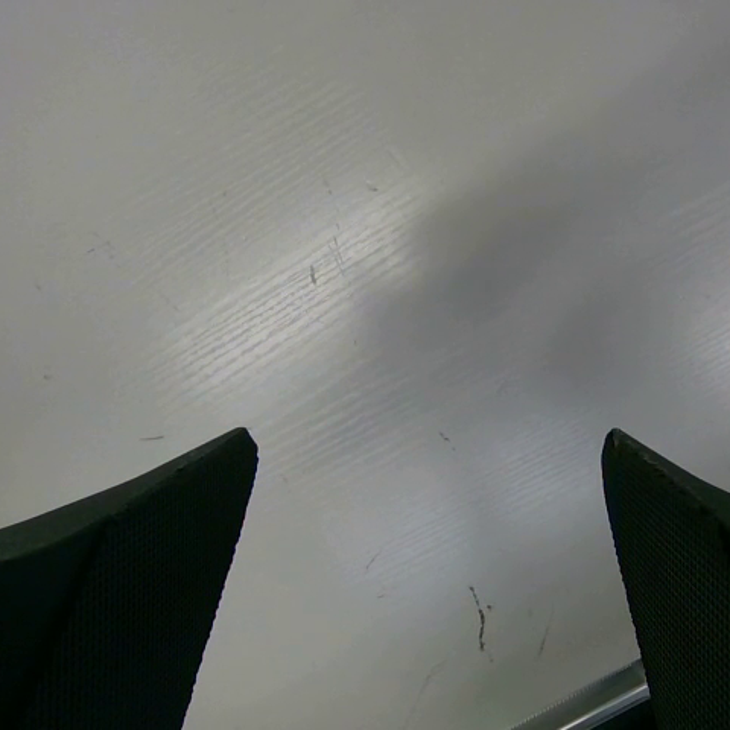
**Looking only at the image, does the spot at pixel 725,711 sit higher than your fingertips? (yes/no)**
no

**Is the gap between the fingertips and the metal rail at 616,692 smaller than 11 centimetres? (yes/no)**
no

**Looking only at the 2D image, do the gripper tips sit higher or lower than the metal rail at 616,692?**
higher

